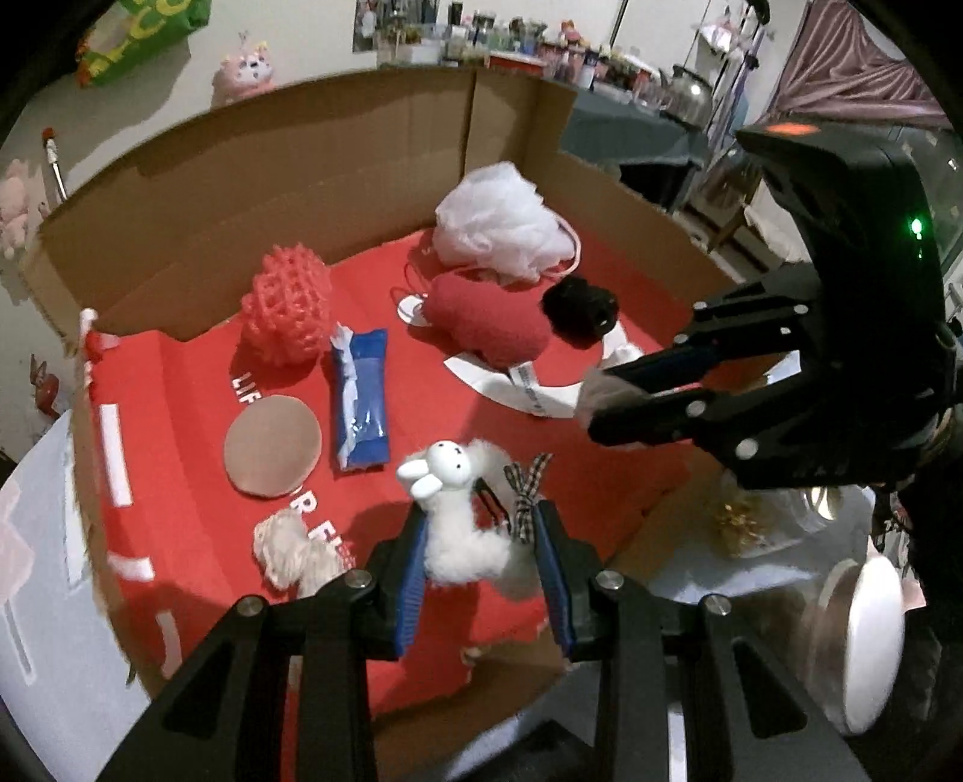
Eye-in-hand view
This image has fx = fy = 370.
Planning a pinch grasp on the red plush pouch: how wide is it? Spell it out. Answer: thirty-seven millimetres
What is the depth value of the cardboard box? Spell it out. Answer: one hundred fifty-six millimetres
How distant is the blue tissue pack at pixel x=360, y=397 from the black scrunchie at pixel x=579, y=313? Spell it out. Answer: one hundred twenty-nine millimetres
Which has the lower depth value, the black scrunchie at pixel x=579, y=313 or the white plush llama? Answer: the white plush llama
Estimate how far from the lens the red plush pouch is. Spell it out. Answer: one hundred seventy-nine millimetres
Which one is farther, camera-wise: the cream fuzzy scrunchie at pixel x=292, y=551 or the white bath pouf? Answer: the white bath pouf
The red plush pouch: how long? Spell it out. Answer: sixty-seven millimetres
